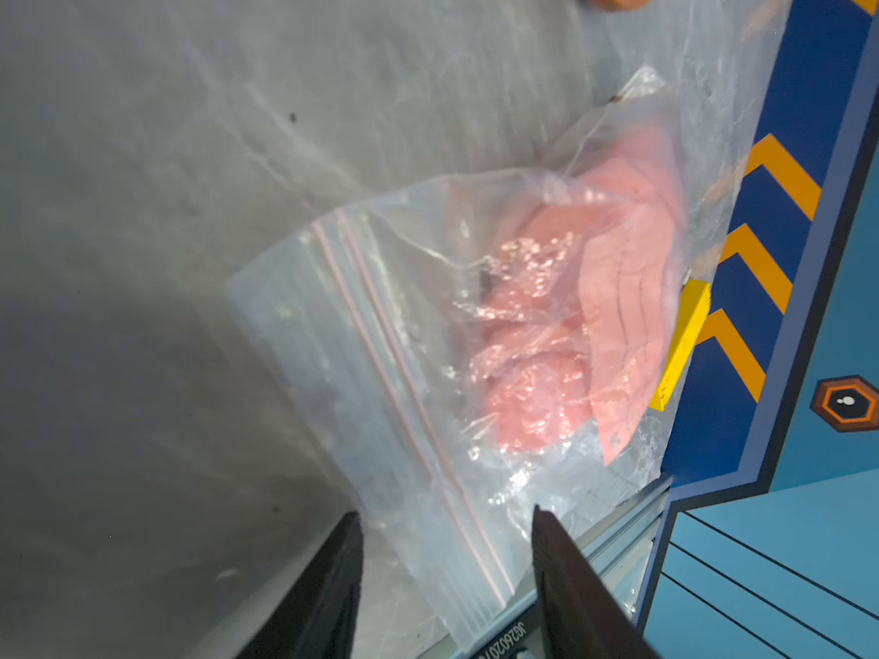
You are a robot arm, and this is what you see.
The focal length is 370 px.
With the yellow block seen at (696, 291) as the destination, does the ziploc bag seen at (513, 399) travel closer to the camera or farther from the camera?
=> farther
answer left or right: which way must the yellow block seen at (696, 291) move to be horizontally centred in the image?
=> left
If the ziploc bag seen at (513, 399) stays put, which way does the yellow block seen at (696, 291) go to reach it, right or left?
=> left
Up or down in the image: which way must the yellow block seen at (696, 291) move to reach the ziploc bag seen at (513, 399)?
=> down
